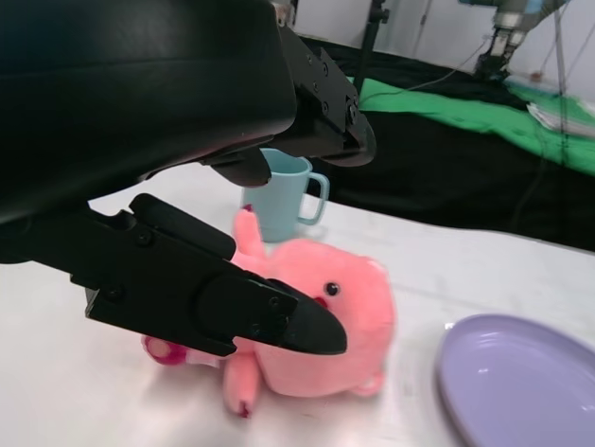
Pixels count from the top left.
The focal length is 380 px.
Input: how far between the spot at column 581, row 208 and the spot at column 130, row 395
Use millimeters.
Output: 944 millimeters
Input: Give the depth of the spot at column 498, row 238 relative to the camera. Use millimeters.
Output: 587 millimeters
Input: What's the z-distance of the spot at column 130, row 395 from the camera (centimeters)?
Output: 26.6 centimeters
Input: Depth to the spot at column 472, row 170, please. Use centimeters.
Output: 81.4 centimeters
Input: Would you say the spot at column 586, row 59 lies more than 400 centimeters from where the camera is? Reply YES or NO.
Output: NO
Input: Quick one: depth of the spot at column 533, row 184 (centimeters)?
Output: 80.9 centimeters
